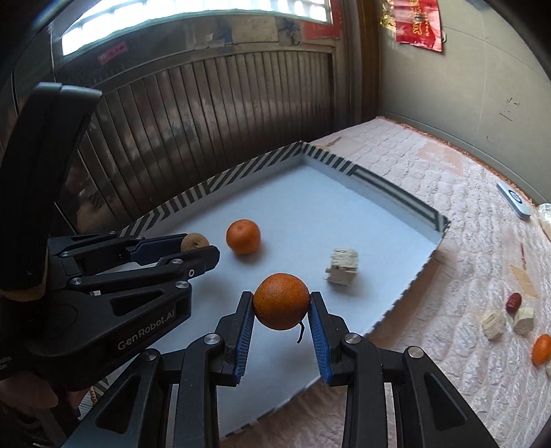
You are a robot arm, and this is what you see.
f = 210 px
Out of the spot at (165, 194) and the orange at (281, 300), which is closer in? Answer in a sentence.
The orange at (281, 300) is closer.
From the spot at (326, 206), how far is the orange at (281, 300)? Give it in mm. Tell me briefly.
Straight line: 154 millimetres.
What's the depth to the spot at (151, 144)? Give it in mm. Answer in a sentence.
It's 275 millimetres away.
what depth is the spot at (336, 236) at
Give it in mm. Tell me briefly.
Around 200 millimetres.
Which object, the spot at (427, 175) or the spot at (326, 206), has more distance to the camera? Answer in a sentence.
The spot at (427, 175), it's more distant.
